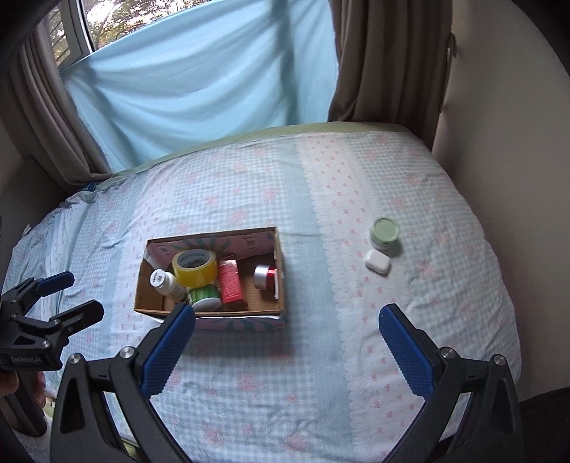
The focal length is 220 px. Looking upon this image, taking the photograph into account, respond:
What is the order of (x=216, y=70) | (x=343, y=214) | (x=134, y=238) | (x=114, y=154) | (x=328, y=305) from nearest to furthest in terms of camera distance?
(x=328, y=305)
(x=343, y=214)
(x=134, y=238)
(x=216, y=70)
(x=114, y=154)

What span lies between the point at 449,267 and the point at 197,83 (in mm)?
1138

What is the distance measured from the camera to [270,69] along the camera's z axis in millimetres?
714

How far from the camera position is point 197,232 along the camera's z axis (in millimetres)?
558

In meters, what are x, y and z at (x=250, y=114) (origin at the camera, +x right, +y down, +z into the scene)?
(-0.167, -0.616, 0.901)

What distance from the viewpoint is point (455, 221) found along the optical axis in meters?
0.481

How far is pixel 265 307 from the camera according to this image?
0.442 m

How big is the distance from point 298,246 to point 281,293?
0.168 meters

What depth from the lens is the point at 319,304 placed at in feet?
1.442

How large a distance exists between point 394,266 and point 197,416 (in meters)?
0.549

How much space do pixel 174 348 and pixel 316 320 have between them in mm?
373

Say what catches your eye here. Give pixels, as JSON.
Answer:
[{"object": "wall", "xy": [498, 106]}]

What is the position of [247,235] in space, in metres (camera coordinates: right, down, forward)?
(-0.076, -0.016, 0.435)

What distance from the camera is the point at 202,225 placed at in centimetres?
56.6

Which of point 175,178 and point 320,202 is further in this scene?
point 175,178

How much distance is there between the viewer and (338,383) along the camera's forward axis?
1.137 feet

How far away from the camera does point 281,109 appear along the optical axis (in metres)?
0.898

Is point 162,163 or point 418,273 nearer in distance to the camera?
point 418,273
